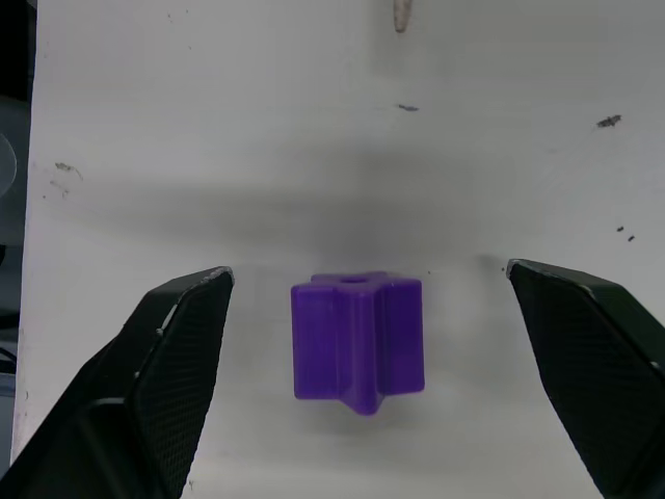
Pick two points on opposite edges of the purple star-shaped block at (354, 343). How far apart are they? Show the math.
Actual size ≈ 3.1 cm
Opposite edges: (292, 345), (422, 342)
Size in the image = sqrt((422 - 292)^2 + (345 - 342)^2) = 130 px
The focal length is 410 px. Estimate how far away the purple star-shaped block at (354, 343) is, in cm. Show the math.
Depth = focal length * actual size / size in the image = 410 * 3.1 / 130 = 9.8 cm
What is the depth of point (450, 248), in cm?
11.7
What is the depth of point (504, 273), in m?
0.117
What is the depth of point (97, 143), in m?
0.110
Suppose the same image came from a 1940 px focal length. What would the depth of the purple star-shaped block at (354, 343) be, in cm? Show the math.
Depth = focal length * actual size / size in the image = 1940 * 3.1 / 130 = 46.3 cm
